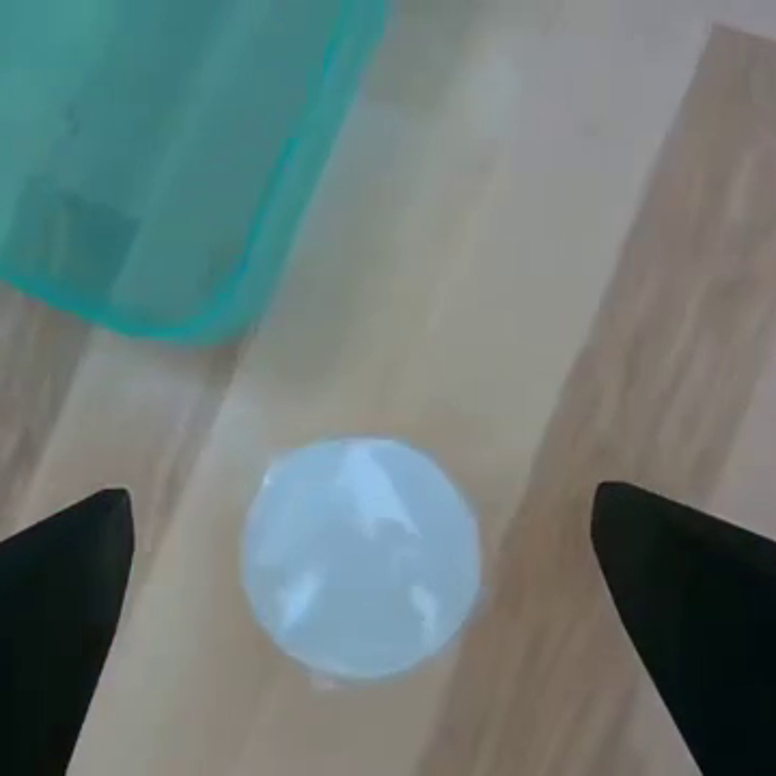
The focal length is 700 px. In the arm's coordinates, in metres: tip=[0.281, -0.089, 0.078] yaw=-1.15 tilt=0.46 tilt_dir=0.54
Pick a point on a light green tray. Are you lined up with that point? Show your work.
Light green tray: at (11, 151)
Spot straight below the gripper: (356, 508)
Gap right in the image ≈ -0.104 m
Gap up in the image ≈ 0.106 m
Image right, in the arm's axes = (cos(yaw), sin(yaw)) = (cos(-1.15), sin(-1.15)) = (0.408, -0.913)
Image up, in the arm's axes = (-sin(yaw), cos(yaw)) = (0.913, 0.408)
Move = gap right × image right + gap up × image up = -0.104 × (0.408, -0.913) + 0.106 × (0.913, 0.408) = (0.054, 0.138) m
New position = tip + move = (0.281, -0.089) + (0.054, 0.138) = (0.335, 0.049) m
Distance to move = √(0.054² + 0.138²) = 0.148 m
Lined up (within 0.02 m)? 0.148 ≥ 0.02, so no
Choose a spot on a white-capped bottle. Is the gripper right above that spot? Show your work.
White-capped bottle: at (358, 559)
Spot straight below the gripper: (356, 508)
Gap right in the image ≈ 0.000 m
Gap up in the image ≈ -0.010 m
Image right, in the arm's axes = (cos(yaw), sin(yaw)) = (cos(-1.15), sin(-1.15)) = (0.408, -0.913)
Image up, in the arm's axes = (-sin(yaw), cos(yaw)) = (0.913, 0.408)
Move = gap right × image right + gap up × image up = 0.000 × (0.408, -0.913) + (-0.010) × (0.913, 0.408) = (-0.009, -0.004) m
New position = tip + move = (0.281, -0.089) + (-0.009, -0.004) = (0.272, -0.093) m
Distance to move = √((-0.009)² + (-0.004)²) = 0.010 m
Lined up (within 0.02 m)? 0.010 < 0.02, so yes
